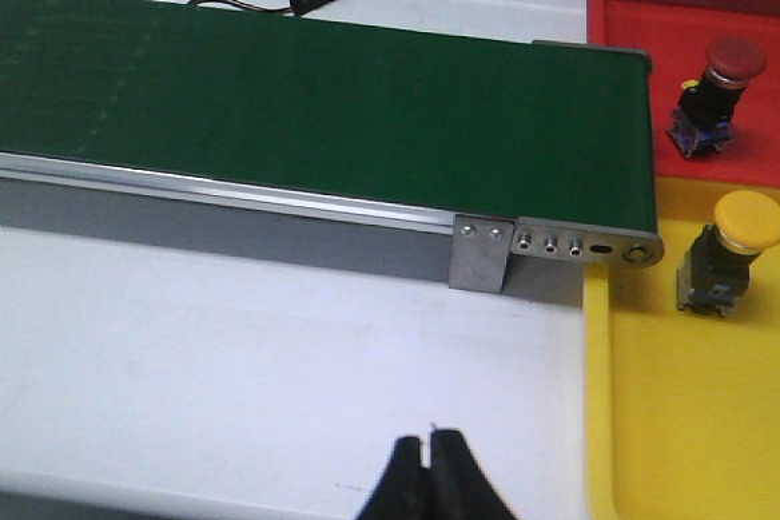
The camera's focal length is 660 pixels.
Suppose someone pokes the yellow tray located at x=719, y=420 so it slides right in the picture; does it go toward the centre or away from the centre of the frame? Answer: away from the centre
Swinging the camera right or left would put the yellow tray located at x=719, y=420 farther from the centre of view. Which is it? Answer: left
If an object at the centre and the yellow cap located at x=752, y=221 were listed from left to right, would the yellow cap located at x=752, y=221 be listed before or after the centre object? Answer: after
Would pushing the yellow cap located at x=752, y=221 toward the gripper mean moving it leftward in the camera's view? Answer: yes
